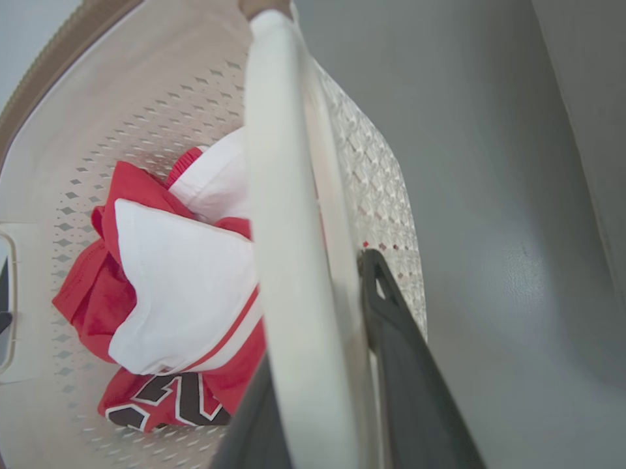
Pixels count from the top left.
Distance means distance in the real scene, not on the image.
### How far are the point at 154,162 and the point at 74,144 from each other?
4.9 cm.

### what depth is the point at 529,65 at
18.2 cm.

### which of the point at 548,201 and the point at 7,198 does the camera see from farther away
The point at 7,198.

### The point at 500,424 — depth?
16.8 cm.

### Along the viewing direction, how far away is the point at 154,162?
24.0 cm.

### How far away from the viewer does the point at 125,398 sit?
23.5 cm.

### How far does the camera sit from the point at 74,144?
21.8 cm.

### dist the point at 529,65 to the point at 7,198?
34.8 cm.

